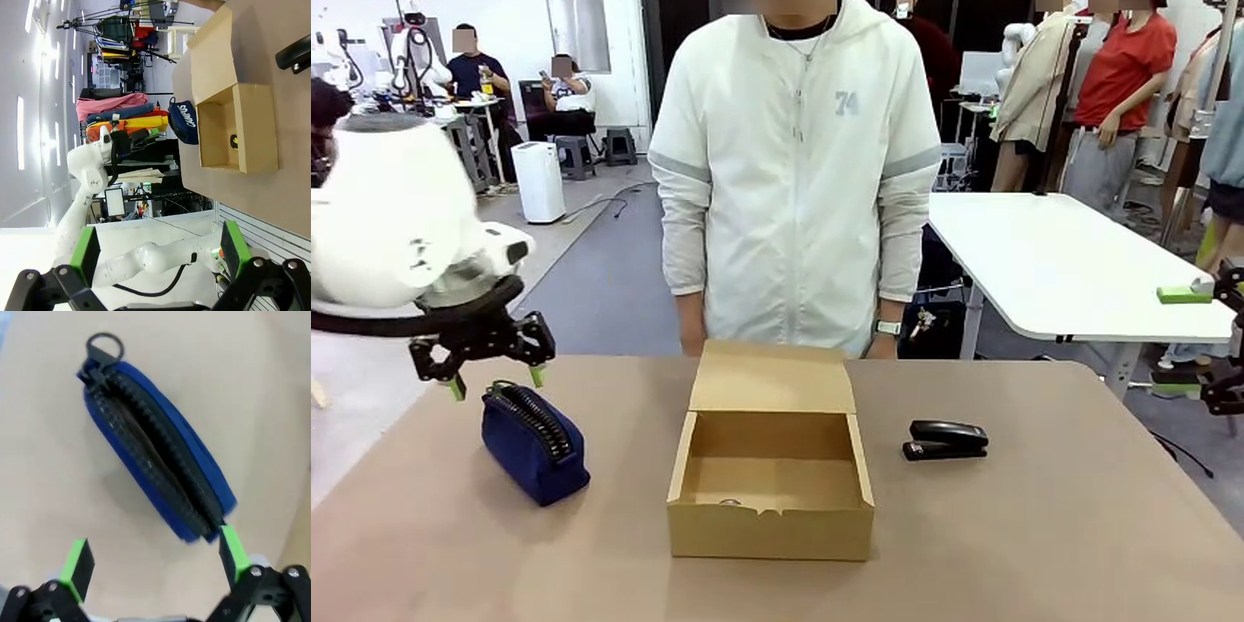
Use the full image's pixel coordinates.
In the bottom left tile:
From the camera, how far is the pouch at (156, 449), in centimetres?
The z-distance from the camera to the pouch at (156, 449) is 21.0 centimetres.

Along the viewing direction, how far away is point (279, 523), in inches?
From where the picture was taken, point (279, 523) is about 12.5 inches away.

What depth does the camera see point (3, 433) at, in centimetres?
The distance from the camera to point (3, 433) is 28.8 centimetres.

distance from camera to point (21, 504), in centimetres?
Along the camera's viewing axis, point (21, 504) is 30.3 centimetres out.

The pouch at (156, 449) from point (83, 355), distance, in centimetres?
The direct distance between the pouch at (156, 449) and point (83, 355) works out to 17.7 centimetres.

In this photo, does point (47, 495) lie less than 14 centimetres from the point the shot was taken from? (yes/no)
no

